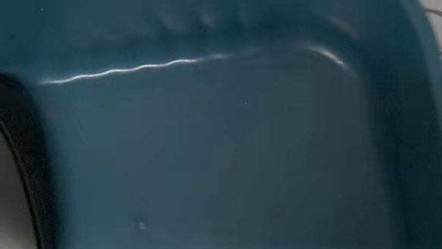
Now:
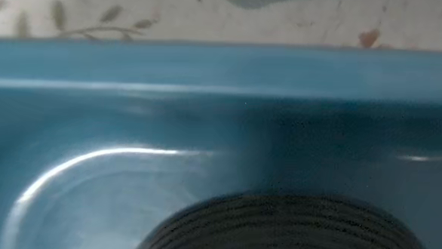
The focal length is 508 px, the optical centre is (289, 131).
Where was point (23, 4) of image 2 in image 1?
out of view
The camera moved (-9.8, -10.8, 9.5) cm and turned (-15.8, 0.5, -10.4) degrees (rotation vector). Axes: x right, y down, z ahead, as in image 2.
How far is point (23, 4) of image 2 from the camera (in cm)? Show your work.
Match in image 1: out of view, so can't triangulate
Depth ~ 12.5 cm
